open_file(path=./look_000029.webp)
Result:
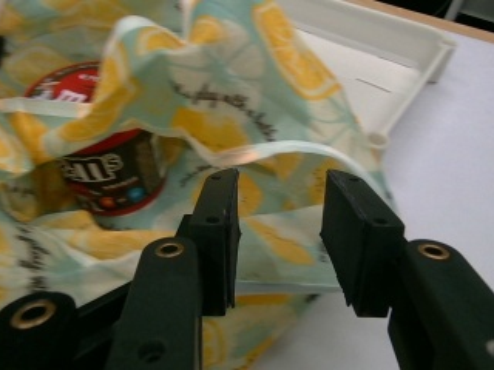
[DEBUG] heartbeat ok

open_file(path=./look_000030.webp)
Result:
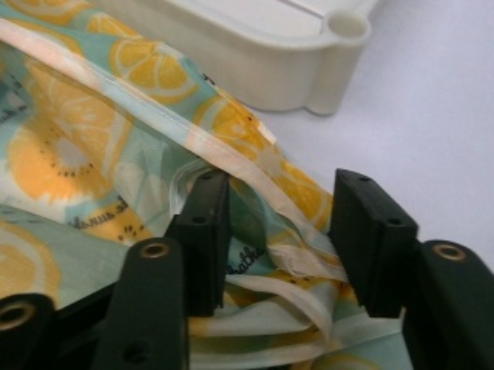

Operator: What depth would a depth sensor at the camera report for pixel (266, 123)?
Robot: 5.3 inches
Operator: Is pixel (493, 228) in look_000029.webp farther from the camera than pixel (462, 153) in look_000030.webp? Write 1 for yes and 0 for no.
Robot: 1
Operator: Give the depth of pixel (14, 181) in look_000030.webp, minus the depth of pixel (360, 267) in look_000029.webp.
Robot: 1.5 inches
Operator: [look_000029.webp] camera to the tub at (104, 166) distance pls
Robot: 7.1 inches
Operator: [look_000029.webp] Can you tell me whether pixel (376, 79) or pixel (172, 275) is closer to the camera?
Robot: pixel (172, 275)
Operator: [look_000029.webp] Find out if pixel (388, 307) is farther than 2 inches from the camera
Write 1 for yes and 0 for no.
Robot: 1
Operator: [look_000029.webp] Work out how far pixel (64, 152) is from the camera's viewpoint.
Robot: 6.4 inches
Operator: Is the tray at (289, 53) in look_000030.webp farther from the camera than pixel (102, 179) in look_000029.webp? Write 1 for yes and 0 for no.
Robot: 0
